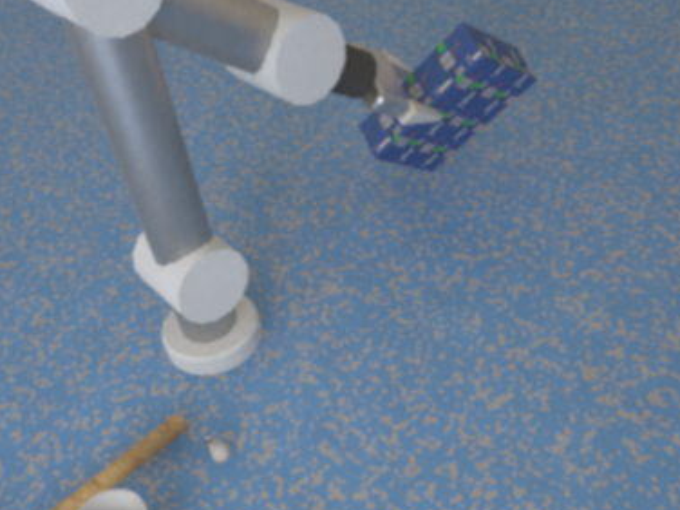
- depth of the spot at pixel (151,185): 0.81 metres
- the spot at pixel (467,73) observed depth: 1.04 metres
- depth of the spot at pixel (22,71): 1.81 metres
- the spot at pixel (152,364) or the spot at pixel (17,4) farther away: the spot at pixel (17,4)
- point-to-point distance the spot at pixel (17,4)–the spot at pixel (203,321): 1.71 metres
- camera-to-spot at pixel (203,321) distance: 0.92 metres
